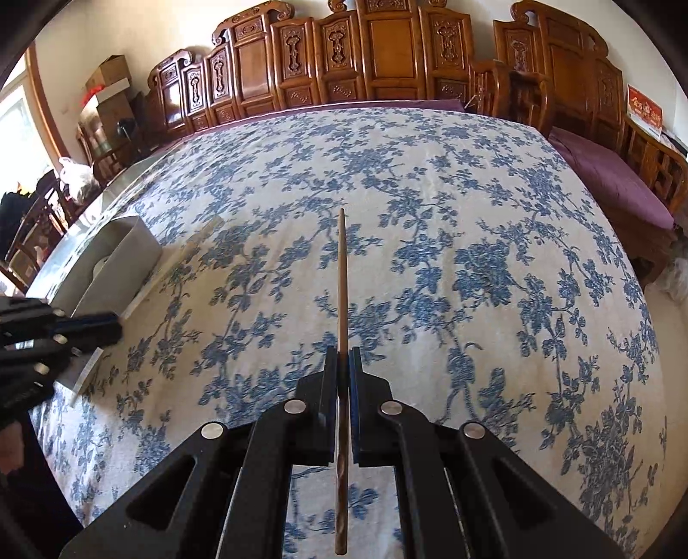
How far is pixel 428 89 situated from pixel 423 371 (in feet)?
3.874

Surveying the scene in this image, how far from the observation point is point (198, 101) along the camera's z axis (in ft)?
3.726

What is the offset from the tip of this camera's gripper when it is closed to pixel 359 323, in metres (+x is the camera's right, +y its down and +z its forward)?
(0.010, -0.015, 0.039)

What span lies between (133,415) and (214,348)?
9.7 centimetres

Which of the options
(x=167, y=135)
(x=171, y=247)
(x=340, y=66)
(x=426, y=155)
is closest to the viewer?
(x=171, y=247)

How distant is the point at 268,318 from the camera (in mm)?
180

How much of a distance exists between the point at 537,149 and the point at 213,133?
30.89 inches

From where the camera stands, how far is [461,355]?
0.470 feet

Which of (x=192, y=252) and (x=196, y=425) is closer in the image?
(x=196, y=425)

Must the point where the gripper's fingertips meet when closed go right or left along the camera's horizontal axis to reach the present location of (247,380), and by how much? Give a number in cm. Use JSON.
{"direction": "left", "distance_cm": 6.1}

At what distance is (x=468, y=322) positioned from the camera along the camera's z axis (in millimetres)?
156

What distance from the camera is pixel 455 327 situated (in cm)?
15.6

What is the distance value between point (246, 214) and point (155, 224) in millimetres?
179

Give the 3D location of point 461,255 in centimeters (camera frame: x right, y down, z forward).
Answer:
(9.2, -2.7, 19.0)

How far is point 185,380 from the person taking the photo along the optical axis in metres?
0.158

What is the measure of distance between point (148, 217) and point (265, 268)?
30.2 cm

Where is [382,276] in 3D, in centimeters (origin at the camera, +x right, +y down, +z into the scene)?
(2.9, -1.0, 18.9)

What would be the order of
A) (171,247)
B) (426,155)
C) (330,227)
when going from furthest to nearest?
(426,155)
(171,247)
(330,227)

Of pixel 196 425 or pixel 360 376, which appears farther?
pixel 196 425

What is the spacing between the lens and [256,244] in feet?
0.771

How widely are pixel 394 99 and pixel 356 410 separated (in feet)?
4.037

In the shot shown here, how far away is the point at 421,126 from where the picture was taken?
1.226ft

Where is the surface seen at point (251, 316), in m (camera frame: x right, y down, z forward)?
(-0.066, 0.019, 0.184)

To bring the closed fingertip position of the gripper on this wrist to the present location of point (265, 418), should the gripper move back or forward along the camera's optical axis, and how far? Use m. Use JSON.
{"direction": "back", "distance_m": 0.058}

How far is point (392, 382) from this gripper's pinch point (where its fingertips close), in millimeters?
33

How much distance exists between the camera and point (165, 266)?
0.798 ft
